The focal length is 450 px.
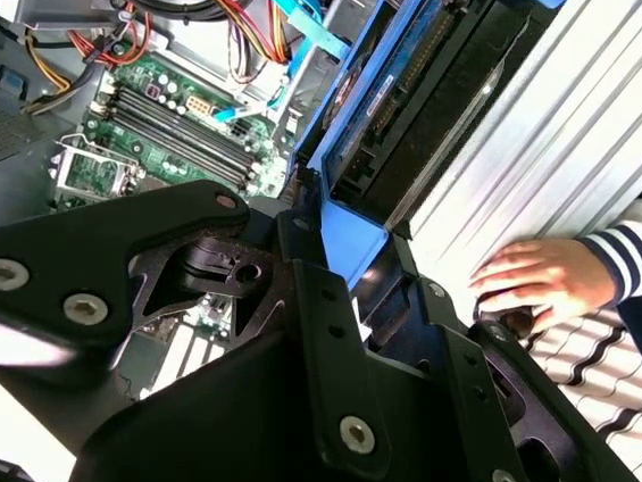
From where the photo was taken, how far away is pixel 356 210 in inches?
5.63

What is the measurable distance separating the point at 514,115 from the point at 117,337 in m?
0.44

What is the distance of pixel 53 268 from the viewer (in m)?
0.07

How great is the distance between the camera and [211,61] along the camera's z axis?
394 mm

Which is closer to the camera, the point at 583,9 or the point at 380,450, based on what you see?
the point at 380,450

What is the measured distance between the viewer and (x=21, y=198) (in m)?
0.37

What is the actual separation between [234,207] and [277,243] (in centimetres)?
1.4

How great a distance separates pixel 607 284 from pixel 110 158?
493mm

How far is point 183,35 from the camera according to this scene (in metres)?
0.39

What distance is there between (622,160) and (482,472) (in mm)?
475

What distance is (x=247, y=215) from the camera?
0.11 meters

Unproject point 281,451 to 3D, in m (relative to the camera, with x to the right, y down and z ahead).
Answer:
(-0.006, 0.030, 0.064)

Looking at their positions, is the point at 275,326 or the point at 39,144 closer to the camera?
the point at 275,326

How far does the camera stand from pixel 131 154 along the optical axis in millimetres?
419

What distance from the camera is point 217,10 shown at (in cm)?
33.1

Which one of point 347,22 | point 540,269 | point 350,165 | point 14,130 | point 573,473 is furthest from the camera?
point 540,269

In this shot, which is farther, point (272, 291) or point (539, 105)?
point (539, 105)

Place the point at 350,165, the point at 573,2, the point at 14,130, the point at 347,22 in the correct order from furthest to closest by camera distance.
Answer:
the point at 573,2 → the point at 14,130 → the point at 347,22 → the point at 350,165

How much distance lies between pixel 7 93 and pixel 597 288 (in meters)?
0.58

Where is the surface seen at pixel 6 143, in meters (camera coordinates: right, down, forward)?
(-0.237, -0.073, 0.336)

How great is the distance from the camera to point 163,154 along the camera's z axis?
16.46 inches

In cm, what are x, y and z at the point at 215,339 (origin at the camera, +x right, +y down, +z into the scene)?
(-12.1, 11.2, 51.0)

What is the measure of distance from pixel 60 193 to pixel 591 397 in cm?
65.2
